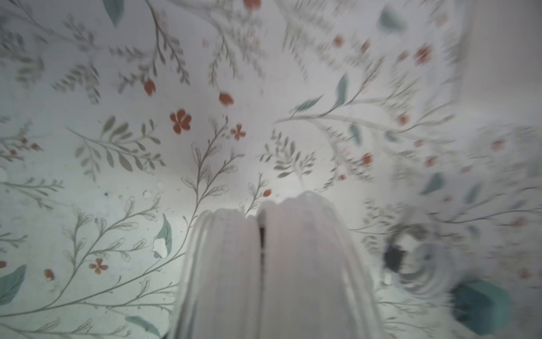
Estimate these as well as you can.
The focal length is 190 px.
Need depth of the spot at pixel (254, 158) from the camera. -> Approx. 6.1in
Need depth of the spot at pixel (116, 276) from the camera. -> Approx. 5.8in
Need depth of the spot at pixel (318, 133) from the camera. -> Approx. 6.4in
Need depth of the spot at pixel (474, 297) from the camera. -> Approx. 8.4in
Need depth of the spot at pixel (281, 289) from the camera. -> Approx. 3.8in
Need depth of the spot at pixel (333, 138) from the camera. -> Approx. 6.5in
